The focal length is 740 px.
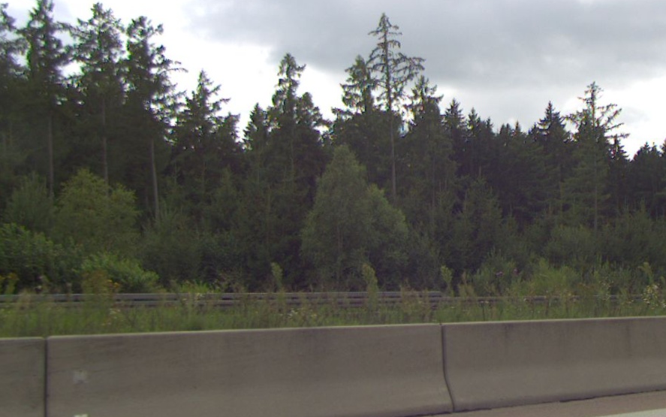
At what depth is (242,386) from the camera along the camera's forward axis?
6.32 meters

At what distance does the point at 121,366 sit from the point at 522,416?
3488 mm

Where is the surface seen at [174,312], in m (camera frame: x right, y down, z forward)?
(-1.36, 0.88, 6.62)

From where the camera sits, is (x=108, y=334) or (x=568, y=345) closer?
(x=108, y=334)

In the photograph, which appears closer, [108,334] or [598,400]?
[108,334]

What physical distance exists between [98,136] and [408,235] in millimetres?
40220

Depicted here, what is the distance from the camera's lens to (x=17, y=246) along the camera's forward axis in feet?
84.6

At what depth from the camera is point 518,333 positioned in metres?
7.58

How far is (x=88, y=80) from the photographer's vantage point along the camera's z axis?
73.6 m

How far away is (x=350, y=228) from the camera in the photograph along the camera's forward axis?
41925 mm

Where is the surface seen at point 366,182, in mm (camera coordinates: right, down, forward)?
(2182, -1470, 45647)

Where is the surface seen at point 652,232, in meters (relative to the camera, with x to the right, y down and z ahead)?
(29.78, 2.06, 65.85)

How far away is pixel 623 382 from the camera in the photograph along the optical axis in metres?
7.86

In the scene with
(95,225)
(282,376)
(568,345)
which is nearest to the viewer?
(282,376)

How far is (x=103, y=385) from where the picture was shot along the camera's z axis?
19.2 ft

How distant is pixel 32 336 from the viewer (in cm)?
581

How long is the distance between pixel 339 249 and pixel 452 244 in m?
10.4

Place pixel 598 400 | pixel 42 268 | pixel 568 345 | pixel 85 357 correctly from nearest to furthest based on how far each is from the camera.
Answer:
pixel 85 357 → pixel 598 400 → pixel 568 345 → pixel 42 268

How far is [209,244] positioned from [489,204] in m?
21.1

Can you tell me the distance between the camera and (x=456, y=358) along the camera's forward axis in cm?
719

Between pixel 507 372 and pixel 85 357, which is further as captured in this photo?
pixel 507 372

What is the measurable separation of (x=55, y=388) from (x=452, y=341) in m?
3.55

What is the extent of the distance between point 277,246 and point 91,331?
37.5 metres
